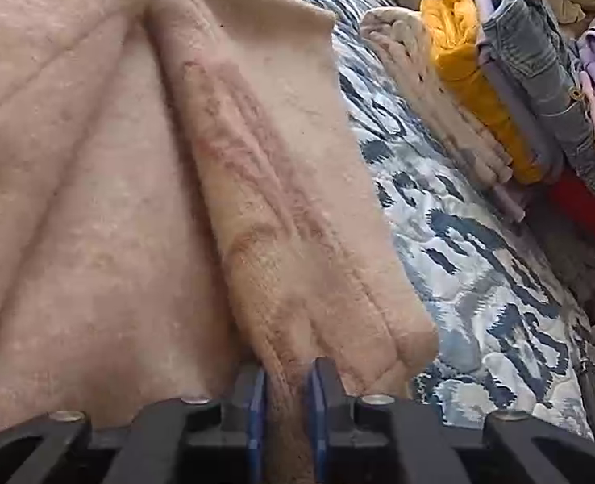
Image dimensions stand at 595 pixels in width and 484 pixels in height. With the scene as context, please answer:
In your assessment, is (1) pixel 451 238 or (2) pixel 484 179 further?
(2) pixel 484 179

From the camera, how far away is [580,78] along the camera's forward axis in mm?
595

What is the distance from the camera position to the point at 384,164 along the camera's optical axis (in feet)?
1.248

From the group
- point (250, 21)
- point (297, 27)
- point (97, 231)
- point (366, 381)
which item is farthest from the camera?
point (297, 27)

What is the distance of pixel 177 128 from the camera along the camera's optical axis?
197 mm

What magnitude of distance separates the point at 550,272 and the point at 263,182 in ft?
1.629

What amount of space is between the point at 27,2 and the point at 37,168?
56mm

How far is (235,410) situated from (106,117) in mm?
102

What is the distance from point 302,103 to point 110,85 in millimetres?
104

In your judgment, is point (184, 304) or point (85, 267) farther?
point (184, 304)

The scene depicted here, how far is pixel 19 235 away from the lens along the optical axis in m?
0.119

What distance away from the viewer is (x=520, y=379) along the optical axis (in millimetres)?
340

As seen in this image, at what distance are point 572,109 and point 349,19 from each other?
0.233 m

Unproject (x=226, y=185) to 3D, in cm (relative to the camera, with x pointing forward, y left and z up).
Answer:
(18.5, 2.2, 1.8)

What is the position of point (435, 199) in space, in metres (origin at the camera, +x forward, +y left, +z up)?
(0.422, -0.099, 0.030)

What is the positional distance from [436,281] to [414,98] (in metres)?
0.295

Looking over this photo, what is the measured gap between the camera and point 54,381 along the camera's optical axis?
0.108 metres

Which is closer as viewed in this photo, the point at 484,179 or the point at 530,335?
the point at 530,335

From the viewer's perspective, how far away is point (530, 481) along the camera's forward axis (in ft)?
0.238

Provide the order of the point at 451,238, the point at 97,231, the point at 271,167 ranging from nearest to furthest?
1. the point at 97,231
2. the point at 271,167
3. the point at 451,238

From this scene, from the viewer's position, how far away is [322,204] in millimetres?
208

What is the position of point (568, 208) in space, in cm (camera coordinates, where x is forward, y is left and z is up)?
(59.2, -28.8, 3.5)

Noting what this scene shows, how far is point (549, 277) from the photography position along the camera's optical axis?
0.574 metres
